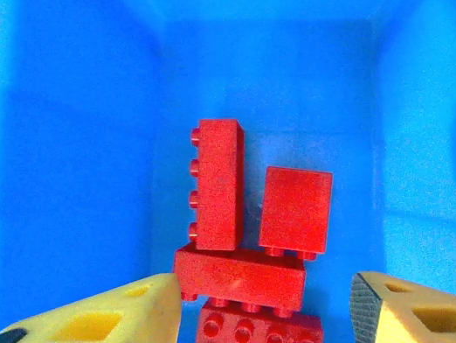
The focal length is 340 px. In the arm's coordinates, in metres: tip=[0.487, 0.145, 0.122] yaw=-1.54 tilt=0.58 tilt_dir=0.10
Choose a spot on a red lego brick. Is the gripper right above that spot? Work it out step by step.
Red lego brick: pixel (296, 202)
Going straight down, the gripper lands at: (272, 253)
Offset right in the image ≈ 0.013 m
Offset up in the image ≈ 0.024 m
Image right, in the arm's axes = (cos(yaw), sin(yaw)) = (cos(-1.54), sin(-1.54)) = (0.031, -1.000)
Image up, in the arm's axes = (-sin(yaw), cos(yaw)) = (1.000, 0.031)
Move = offset right · image right + offset up · image up = 0.013 · (0.031, -1.000) + 0.024 · (1.000, 0.031) = (0.024, -0.012) m
New position = tip + move = (0.487, 0.145) + (0.024, -0.012) = (0.511, 0.133) m
Length of the move = √(0.024² + (-0.012)²) = 0.027 m
Lined up (within 0.02 m)? 0.027 ≥ 0.02, so no
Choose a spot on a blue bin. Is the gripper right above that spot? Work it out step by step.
Blue bin: pixel (372, 68)
Going straight down, the gripper lands at: (272, 253)
Offset right in the image ≈ 0.059 m
Offset up in the image ≈ 0.099 m
Image right, in the arm's axes = (cos(yaw), sin(yaw)) = (cos(-1.54), sin(-1.54)) = (0.031, -1.000)
Image up, in the arm's axes = (-sin(yaw), cos(yaw)) = (1.000, 0.031)
Move = offset right · image right + offset up · image up = 0.059 · (0.031, -1.000) + 0.099 · (1.000, 0.031) = (0.101, -0.056) m
New position = tip + move = (0.487, 0.145) + (0.101, -0.056) = (0.588, 0.089) m
Length of the move = √(0.101² + (-0.056)²) = 0.115 m
Lined up (within 0.02 m)? 0.115 ≥ 0.02, so no
